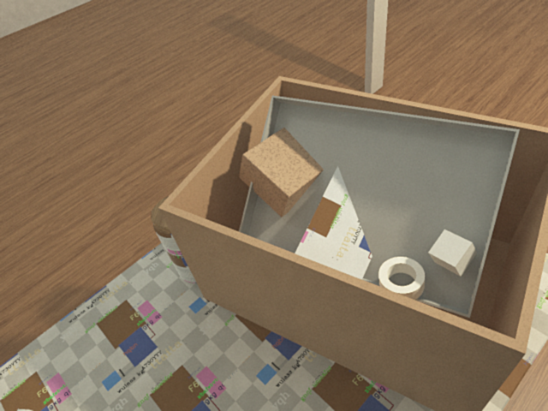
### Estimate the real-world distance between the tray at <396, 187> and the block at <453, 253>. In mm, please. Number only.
107

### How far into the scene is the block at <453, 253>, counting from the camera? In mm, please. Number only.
451

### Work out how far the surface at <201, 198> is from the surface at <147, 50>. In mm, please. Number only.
2316

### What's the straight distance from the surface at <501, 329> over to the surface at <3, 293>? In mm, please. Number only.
1598

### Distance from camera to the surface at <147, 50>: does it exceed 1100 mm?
Yes.

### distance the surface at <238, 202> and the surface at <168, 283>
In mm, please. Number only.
186

